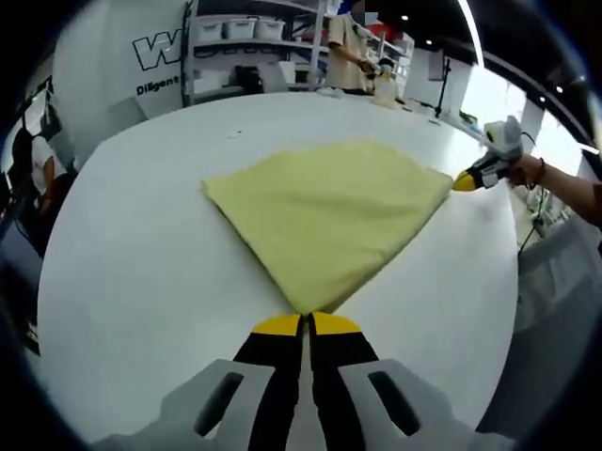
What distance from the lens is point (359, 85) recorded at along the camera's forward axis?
4.026 feet

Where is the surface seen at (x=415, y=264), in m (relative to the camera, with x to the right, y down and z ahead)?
(0.109, 0.039, 0.176)

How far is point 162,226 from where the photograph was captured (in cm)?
18.0

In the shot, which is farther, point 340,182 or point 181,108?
point 181,108

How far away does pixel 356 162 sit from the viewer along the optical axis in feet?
0.987

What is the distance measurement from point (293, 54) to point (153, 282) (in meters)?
3.298

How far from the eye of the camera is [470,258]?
18.7 centimetres

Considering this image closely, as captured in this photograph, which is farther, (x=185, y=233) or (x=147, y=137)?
(x=147, y=137)

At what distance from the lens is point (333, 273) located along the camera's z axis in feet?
0.495

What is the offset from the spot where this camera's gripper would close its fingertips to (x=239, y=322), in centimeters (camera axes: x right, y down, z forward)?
(-4.5, 2.0, 0.2)

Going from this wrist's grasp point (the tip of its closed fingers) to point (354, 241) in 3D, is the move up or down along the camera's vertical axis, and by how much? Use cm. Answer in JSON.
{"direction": "up", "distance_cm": 3.6}

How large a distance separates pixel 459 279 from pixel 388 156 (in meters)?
0.256

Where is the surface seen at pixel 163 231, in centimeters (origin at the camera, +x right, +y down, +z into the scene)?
(-15.5, 0.7, 17.6)

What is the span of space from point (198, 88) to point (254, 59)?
117.9 cm

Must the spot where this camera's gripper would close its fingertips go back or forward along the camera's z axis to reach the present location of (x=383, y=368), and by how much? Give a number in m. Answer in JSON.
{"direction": "back", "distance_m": 0.070}

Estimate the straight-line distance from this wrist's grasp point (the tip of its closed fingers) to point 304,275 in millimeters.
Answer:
26

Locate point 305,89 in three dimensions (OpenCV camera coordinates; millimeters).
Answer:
(-11, -1755, 2157)

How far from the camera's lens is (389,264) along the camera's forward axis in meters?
0.174

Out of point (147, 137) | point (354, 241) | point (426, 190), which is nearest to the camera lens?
point (354, 241)

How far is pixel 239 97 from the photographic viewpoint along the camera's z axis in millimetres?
799

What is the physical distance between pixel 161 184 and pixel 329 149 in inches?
10.94

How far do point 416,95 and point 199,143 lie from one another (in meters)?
5.398

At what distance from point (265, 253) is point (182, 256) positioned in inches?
3.25

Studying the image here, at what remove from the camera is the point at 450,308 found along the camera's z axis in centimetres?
14.1

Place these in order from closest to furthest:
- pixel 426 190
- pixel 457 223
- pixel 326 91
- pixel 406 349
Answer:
pixel 406 349 → pixel 457 223 → pixel 426 190 → pixel 326 91

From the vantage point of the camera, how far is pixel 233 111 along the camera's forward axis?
1.818 ft

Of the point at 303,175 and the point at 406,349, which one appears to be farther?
the point at 303,175
